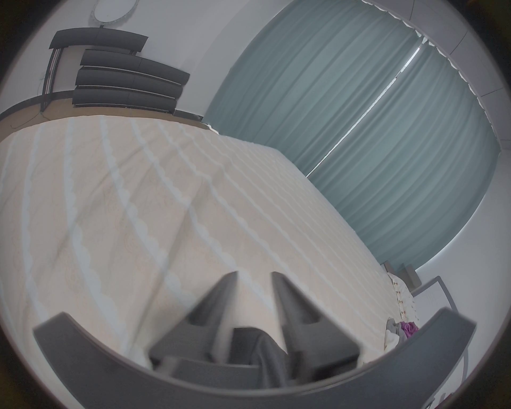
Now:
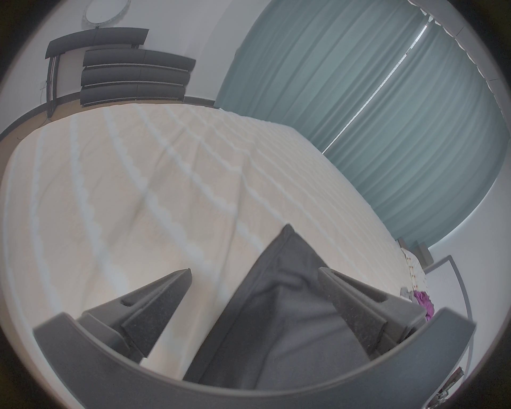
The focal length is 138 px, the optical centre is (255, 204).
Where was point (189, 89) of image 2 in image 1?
[180, 102]
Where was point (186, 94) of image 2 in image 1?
[176, 108]
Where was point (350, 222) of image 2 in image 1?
[331, 256]
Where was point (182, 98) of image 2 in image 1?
[172, 111]
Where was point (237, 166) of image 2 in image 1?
[190, 196]
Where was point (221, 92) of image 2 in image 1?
[210, 109]
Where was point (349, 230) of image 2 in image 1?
[328, 267]
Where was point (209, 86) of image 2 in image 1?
[199, 102]
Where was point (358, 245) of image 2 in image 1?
[338, 285]
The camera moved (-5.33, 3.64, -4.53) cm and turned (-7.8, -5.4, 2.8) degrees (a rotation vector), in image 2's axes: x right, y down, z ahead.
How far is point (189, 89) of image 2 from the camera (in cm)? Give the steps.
In image 1: (180, 102)
Lens distortion: too large to triangulate
Depth ≈ 130.1 cm
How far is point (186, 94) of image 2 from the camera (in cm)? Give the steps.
In image 1: (176, 108)
Lens distortion: too large to triangulate
Depth ≈ 133.7 cm
